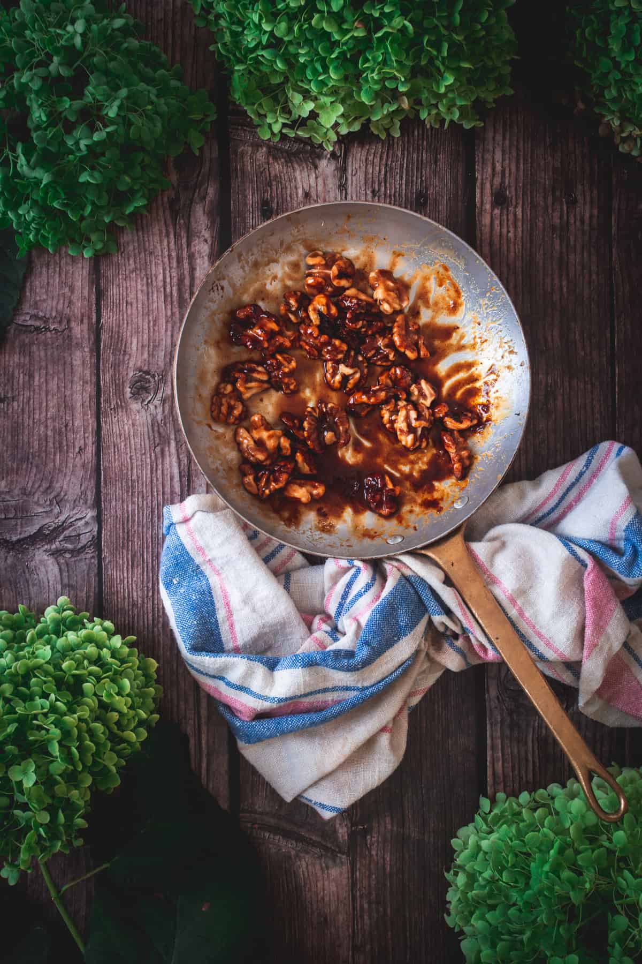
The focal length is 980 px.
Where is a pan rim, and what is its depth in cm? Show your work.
Position in the image: (372, 205)
Edges: (302, 205), (406, 549)
Size in the image = √((406 − 302)² + (549 − 205)²) = 359 px
Physical size ≈ 21.6 cm
Depth = focal length × physical size ÷ size in the image = 980 × 21.6 ÷ 359 = 59.0 cm
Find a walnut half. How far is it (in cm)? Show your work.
Position in the image: (258, 330)
Edges: (232, 316), (291, 346)
Size in the image = √((291 − 232)² + (346 − 316)²) = 66 px
Physical size ≈ 4.2 cm
Depth = focal length × physical size ÷ size in the image = 980 × 4.2 ÷ 66 = 62.4 cm
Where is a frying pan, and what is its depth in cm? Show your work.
Position in the image: (492, 447)
Edges: (270, 221), (617, 819)
Size in the image = √((617 − 270)² + (819 − 221)²) = 691 px
Physical size ≈ 43.8 cm
Depth = focal length × physical size ÷ size in the image = 980 × 43.8 ÷ 691 = 62.1 cm
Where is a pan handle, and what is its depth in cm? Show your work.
Position in the image: (520, 664)
Edges: (442, 540), (618, 818)
Size in the image = √((618 − 442)² + (818 − 540)²) = 329 px
Physical size ≈ 19.2 cm
Depth = focal length × physical size ÷ size in the image = 980 × 19.2 ÷ 329 = 57.2 cm
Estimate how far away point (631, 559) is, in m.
0.598
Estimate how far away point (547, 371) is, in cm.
64.9
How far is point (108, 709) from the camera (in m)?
0.551
